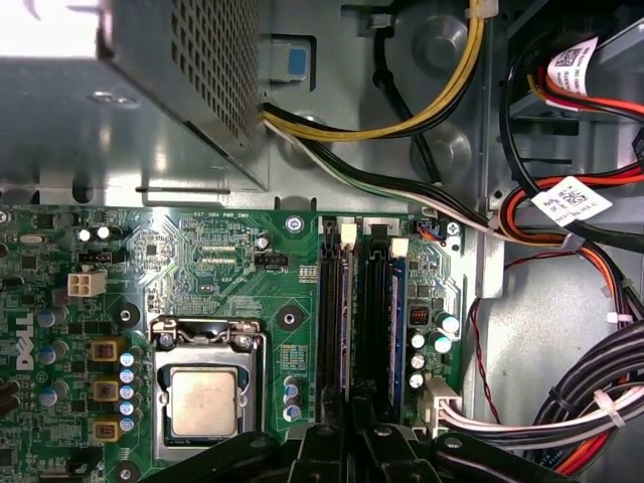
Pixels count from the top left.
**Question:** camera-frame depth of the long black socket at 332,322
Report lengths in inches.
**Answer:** 6.6 inches

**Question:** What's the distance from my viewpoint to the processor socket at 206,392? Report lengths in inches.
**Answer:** 7.1 inches

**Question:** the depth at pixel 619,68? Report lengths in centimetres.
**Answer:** 12.9 centimetres

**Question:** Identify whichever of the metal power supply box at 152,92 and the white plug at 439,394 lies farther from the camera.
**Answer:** the white plug

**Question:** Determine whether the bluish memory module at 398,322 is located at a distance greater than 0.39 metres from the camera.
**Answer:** no

